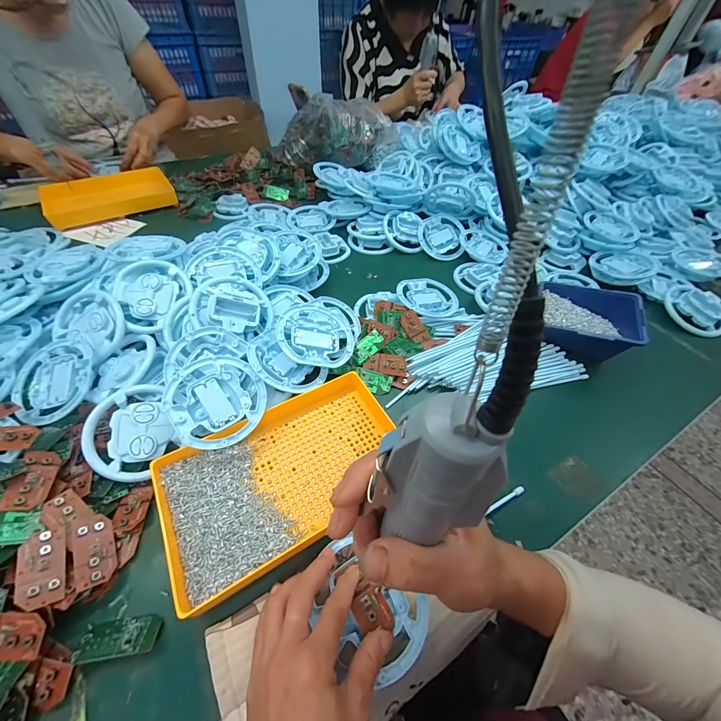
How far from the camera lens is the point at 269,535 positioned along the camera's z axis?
0.304 meters

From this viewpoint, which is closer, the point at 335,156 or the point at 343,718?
the point at 343,718

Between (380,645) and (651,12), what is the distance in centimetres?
209.8

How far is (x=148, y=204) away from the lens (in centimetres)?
73.1

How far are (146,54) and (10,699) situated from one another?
4.197 feet

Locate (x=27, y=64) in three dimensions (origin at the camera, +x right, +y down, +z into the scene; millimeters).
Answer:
(-753, -668, 710)

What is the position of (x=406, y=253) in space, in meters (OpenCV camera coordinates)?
(0.097, -0.223, 0.656)

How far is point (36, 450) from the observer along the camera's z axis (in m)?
0.325

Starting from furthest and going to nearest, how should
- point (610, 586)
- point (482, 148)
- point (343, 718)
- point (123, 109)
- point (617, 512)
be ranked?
point (617, 512)
point (123, 109)
point (482, 148)
point (610, 586)
point (343, 718)

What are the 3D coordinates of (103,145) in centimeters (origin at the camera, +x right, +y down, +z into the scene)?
(-70.7, -59.2, 86.5)

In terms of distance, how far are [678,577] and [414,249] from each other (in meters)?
1.234

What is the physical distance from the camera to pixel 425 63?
976 millimetres

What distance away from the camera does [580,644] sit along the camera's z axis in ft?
0.629

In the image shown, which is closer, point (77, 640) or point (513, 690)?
point (513, 690)

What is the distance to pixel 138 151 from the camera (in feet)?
2.611

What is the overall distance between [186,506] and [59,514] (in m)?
0.110

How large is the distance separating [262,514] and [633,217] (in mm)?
873

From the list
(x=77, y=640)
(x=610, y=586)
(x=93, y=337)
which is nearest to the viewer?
(x=610, y=586)

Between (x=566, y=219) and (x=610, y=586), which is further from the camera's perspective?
(x=566, y=219)

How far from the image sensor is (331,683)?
202 mm

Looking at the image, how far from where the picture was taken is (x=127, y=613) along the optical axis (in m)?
0.276

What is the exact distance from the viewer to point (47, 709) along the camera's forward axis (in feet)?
0.772

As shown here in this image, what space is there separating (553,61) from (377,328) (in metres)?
1.876
